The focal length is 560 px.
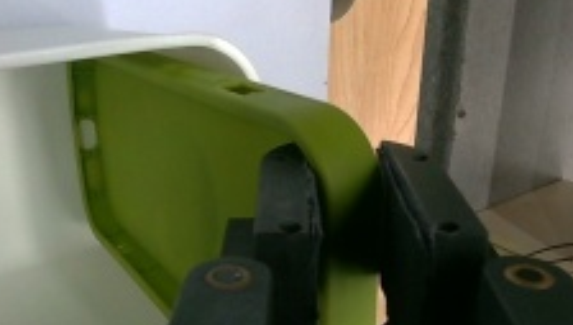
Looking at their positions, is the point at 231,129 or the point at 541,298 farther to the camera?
the point at 231,129

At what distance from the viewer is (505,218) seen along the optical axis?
1.548 metres

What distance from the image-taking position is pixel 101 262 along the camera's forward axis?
0.222 metres

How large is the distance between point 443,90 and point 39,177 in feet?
4.143

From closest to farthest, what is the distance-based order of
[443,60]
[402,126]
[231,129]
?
[231,129]
[402,126]
[443,60]

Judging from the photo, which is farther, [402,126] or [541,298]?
[402,126]

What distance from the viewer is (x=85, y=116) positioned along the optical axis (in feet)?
0.679

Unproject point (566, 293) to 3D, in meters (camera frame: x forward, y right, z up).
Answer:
(0.066, 0.034, -0.016)

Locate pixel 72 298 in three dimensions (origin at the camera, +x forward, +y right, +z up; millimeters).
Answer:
(214, -81, -52)

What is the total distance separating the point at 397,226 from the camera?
0.086 meters

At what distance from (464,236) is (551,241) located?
4.954 ft

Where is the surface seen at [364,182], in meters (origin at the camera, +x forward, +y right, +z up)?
(0.093, 0.013, -0.003)

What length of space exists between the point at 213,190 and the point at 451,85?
51.69 inches

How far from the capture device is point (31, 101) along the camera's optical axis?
7.95 inches

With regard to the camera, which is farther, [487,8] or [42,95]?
[487,8]

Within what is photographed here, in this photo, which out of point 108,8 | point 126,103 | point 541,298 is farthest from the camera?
point 108,8

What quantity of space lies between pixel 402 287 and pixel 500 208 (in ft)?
5.415

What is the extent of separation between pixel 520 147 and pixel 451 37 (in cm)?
50.7

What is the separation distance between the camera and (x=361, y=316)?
0.097 metres

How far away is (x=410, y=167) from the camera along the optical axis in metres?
0.093

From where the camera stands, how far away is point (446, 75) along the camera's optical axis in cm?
135.8

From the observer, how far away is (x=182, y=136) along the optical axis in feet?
0.530

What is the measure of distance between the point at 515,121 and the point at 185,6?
5.043ft
